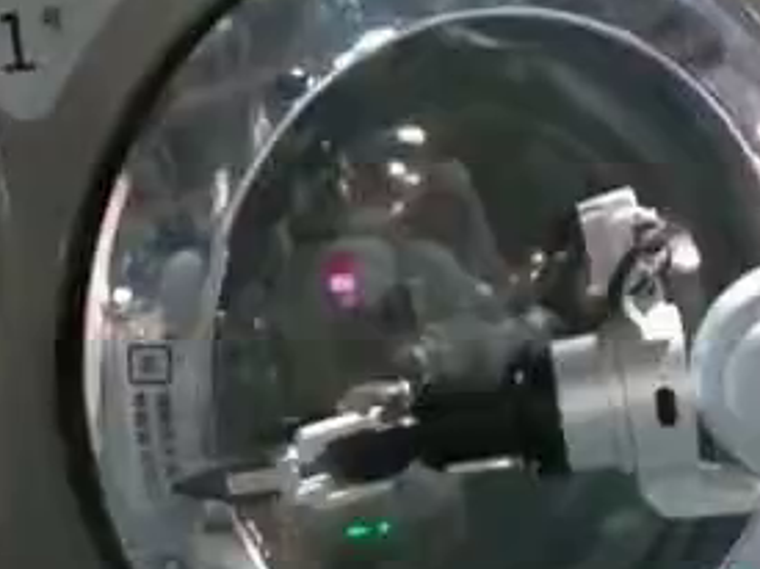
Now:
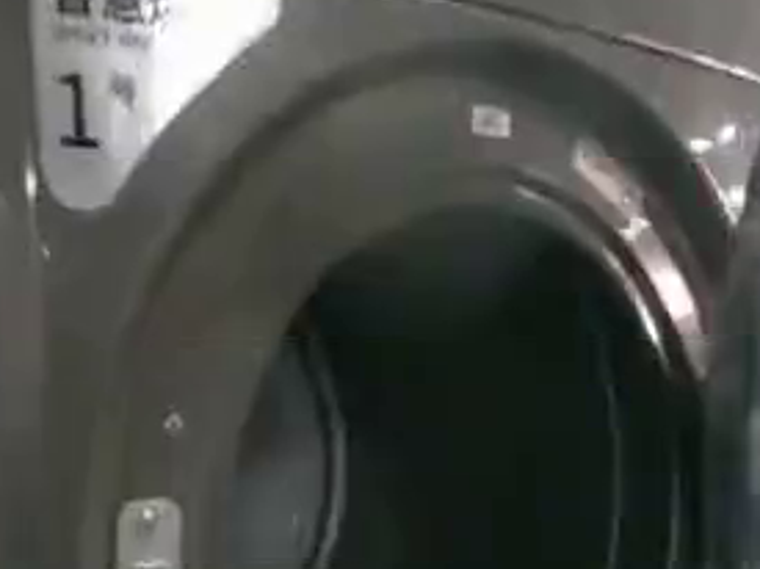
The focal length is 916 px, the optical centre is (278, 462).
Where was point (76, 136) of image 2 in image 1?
[16, 63]
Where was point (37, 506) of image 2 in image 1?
[21, 358]
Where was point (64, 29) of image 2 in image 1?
out of view
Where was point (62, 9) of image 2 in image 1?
out of view
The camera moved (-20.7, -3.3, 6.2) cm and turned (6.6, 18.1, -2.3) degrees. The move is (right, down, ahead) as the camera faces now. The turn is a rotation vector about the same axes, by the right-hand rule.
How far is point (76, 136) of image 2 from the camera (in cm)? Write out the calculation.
In image 1: (16, 63)
Lens distortion: small
With the camera's turn undone = (16, 63) rotated by (-6.6, -18.1, 2.3) degrees = (-302, 117)
Shift in x = -302 - 76 = -378 px
Pixels from centre = -302 - 278 = -580 px
Depth = (focal length * move right - pixels from centre * move ahead) / shift = (916 * (-20.7) - (-580) * 6.2) / (-378) = (-18961.2 - (-3596)) / (-378) = -15365.2 / (-378) = 40.6 cm
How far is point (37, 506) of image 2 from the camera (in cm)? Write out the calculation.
In image 1: (21, 358)
Lens distortion: small
With the camera's turn undone = (21, 358) rotated by (-6.6, -18.1, 2.3) degrees = (-328, 439)
Shift in x = -328 - 37 = -365 px
Pixels from centre = -328 - 278 = -606 px
Depth = (focal length * move right - pixels from centre * move ahead) / shift = (916 * (-20.7) - (-606) * 6.2) / (-365) = (-18961.2 - (-3757.2)) / (-365) = -15204 / (-365) = 41.7 cm
